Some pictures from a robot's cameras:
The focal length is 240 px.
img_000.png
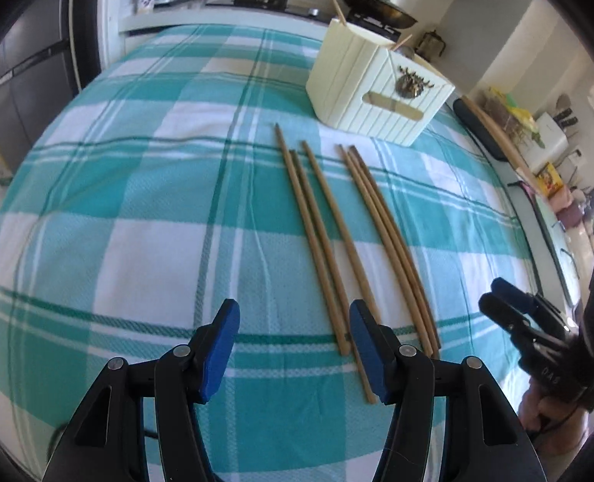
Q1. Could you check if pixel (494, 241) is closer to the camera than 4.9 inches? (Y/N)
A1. N

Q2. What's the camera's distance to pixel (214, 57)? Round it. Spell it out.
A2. twelve inches

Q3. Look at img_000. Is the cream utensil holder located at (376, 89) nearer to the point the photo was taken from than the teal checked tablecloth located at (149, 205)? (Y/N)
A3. N

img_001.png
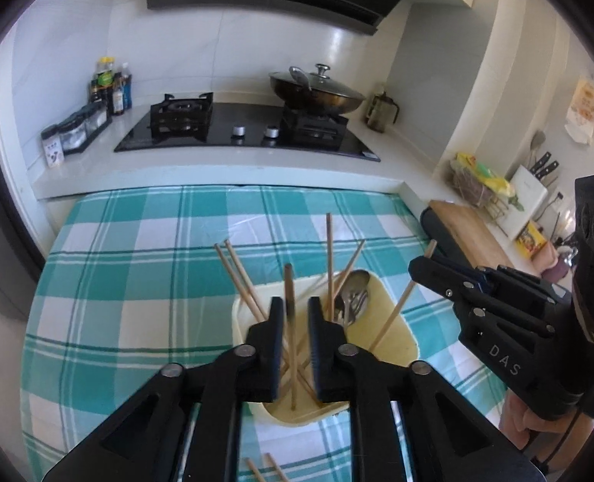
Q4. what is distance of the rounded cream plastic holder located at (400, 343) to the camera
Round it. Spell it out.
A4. eight inches

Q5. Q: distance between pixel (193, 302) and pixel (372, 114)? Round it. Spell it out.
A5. forty-one inches

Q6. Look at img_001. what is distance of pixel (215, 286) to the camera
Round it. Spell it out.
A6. thirteen inches

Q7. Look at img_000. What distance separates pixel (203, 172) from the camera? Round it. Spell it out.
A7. seven inches

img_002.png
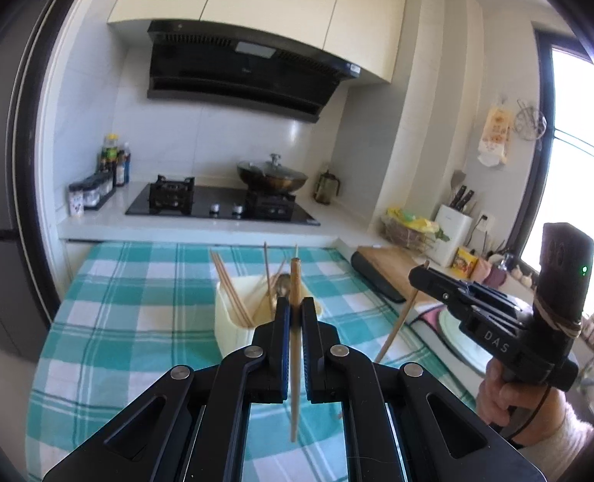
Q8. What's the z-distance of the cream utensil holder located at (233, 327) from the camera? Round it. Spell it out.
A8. twelve inches

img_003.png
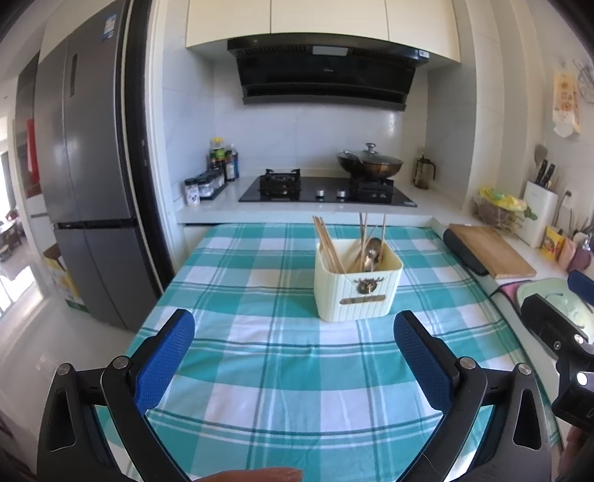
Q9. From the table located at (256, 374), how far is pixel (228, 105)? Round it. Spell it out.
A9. fifty-two inches

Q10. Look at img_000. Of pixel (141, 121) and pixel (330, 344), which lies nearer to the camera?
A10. pixel (330, 344)

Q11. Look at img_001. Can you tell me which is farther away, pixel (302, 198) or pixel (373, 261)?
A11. pixel (302, 198)

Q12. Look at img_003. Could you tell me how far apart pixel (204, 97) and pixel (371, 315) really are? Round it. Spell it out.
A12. forty-nine inches

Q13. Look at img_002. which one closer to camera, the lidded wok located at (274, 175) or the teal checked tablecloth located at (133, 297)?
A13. the teal checked tablecloth

